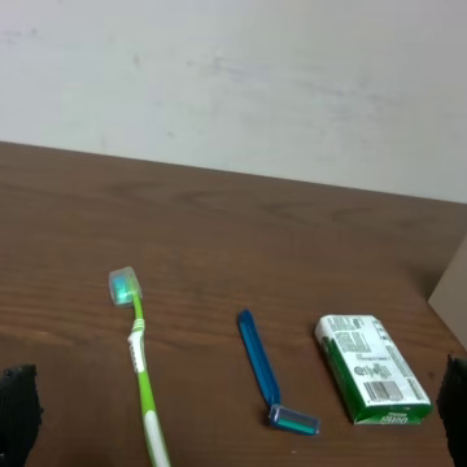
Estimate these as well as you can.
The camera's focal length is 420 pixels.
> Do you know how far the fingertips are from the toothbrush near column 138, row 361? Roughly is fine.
roughly 0.21 m
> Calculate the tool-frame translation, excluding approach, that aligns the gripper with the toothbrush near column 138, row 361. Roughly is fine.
0.06 m left, 0.14 m down
